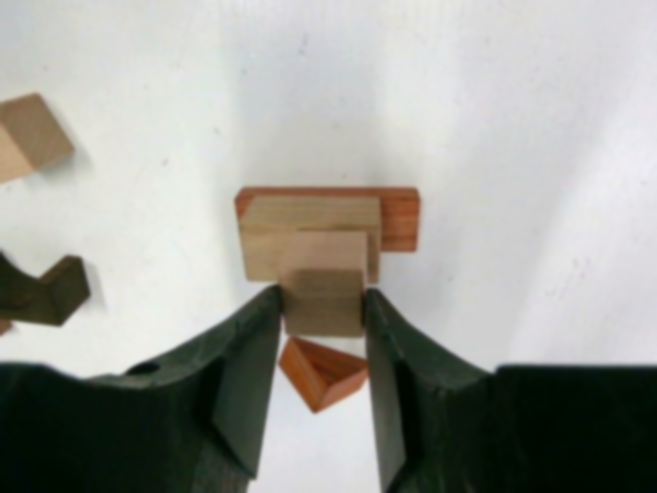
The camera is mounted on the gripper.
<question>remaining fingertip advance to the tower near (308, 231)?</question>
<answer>Around 2.6cm to go.</answer>
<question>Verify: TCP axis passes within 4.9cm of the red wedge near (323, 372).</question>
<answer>no</answer>
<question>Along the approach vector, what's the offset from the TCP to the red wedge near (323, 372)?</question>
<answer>1.5cm.</answer>
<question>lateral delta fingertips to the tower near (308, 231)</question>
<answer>It's 0.6cm to the left.</answer>
